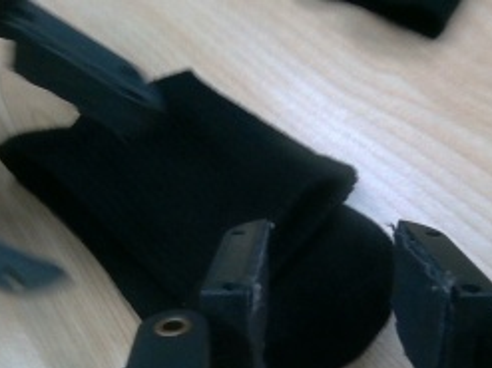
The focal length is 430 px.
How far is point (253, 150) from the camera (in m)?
0.161
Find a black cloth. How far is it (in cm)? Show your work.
Location: (150, 193)
Endpoints: (142, 317), (258, 120)
Size in pixels = √((258 − 142)² + (317 − 120)²) = 229 px
Actual size ≈ 8.5 cm
Distance from the camera = focal length × actual size ÷ size in pixels = 430 × 8.5 ÷ 229 = 16.0 cm
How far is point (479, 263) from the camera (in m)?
0.148
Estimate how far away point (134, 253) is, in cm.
15.4
